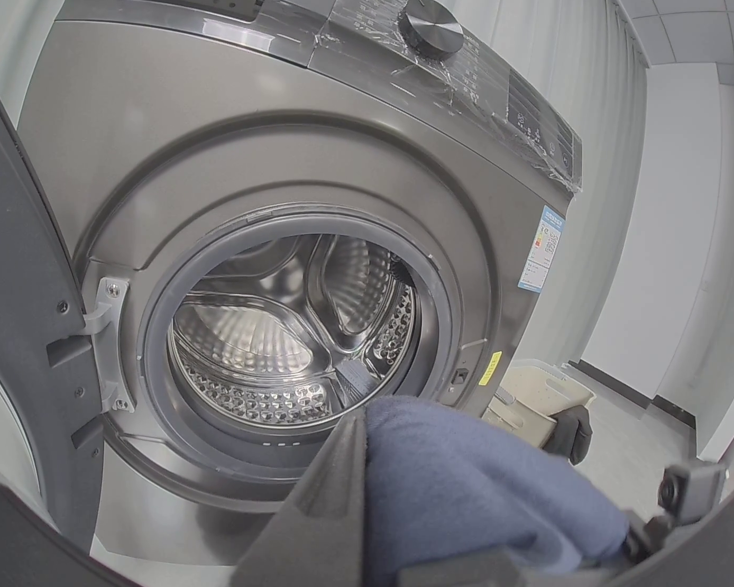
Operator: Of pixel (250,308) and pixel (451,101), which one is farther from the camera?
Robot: pixel (250,308)
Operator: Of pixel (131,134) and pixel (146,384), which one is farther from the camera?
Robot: pixel (146,384)
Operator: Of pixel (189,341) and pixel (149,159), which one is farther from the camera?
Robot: pixel (189,341)
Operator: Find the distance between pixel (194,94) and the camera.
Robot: roughly 138 millimeters
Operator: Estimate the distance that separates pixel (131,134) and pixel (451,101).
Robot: roughly 255 millimeters
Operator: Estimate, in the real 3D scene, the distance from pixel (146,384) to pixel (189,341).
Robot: roughly 318 millimeters
